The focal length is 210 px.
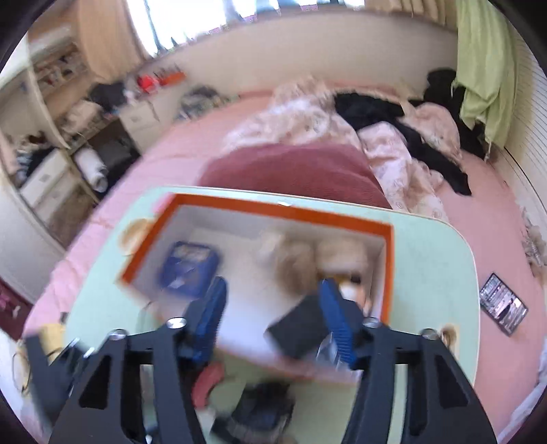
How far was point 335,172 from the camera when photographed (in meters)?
0.299

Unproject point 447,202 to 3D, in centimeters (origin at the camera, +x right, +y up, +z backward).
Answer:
(46.2, 7.2, -40.8)

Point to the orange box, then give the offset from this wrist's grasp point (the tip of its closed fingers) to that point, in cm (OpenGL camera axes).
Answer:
(273, 208), offset (0.1, 5.6, -6.9)

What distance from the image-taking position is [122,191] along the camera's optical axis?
77.9 cm

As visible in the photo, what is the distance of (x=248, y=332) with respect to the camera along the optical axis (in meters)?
0.183

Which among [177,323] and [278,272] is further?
[278,272]

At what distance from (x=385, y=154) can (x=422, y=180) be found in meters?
0.111

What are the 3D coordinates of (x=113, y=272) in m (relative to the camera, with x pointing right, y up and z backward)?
(-0.251, -0.067, -0.264)

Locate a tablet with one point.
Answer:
[502, 307]

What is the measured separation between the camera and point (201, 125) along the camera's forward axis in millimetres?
1033

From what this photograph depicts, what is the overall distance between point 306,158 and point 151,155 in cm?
97.9

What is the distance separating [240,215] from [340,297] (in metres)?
0.150

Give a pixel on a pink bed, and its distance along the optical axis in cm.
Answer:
[153, 161], 89.5 cm

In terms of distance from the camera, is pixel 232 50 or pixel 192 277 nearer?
pixel 192 277

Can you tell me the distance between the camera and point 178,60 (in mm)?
1014

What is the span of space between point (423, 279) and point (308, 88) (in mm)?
999

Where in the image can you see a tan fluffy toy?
(301, 263)

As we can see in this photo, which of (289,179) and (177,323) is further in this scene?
(289,179)

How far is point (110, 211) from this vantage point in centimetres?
69.7

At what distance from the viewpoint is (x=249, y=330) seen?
183 mm

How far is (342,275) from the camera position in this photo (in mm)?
171
